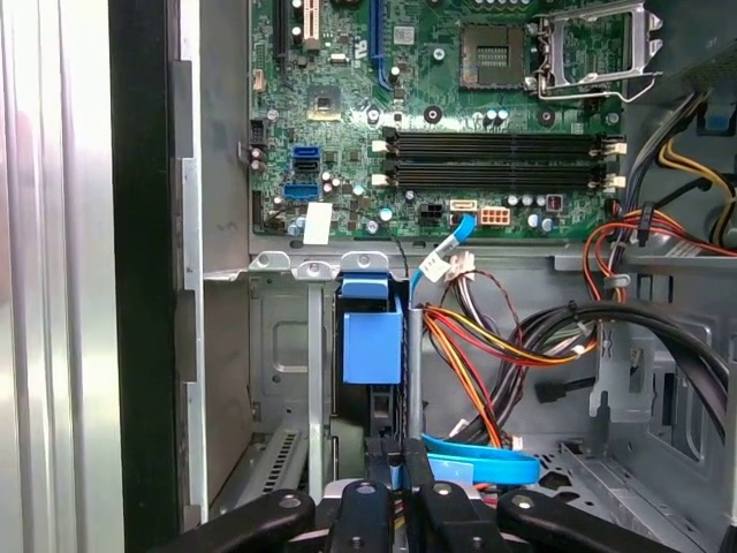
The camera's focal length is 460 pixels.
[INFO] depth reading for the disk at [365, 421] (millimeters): 173
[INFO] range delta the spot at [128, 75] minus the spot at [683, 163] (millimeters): -117
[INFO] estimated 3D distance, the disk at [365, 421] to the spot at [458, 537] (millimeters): 85
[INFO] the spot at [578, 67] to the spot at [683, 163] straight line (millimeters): 92
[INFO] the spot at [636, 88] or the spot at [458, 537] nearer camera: spot at [458, 537]
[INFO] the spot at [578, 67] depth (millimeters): 296
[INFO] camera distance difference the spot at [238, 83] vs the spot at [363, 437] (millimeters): 107
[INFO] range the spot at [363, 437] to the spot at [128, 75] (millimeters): 148
